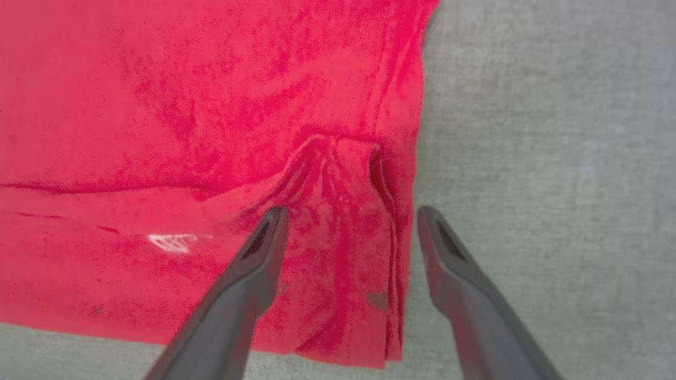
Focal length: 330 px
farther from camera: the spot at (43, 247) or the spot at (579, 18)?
The spot at (43, 247).
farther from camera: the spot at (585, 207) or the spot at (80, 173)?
The spot at (80, 173).
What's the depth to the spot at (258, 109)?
12.3 cm.
